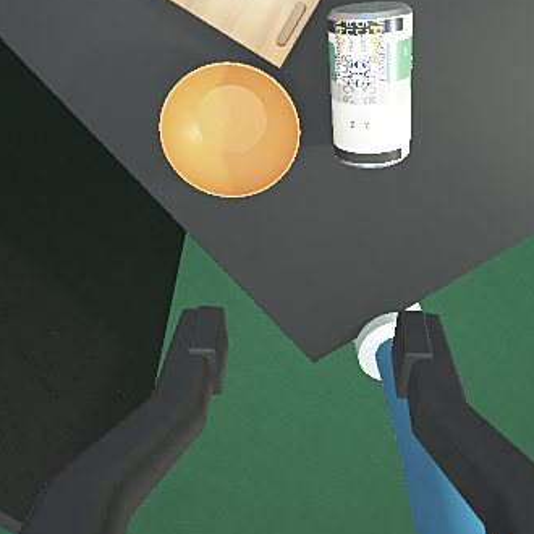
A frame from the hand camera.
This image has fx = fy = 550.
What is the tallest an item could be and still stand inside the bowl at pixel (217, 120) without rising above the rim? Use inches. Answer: 1.5
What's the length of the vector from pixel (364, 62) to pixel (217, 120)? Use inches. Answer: 5.7
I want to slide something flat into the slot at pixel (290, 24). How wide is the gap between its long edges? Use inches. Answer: 0.3
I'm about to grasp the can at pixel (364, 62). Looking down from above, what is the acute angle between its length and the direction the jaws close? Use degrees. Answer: 85
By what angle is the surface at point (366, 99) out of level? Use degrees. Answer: 17
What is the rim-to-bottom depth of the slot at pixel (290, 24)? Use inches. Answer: 0.3
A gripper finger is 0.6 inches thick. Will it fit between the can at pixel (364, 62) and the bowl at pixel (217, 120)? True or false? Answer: true
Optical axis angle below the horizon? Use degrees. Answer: 58
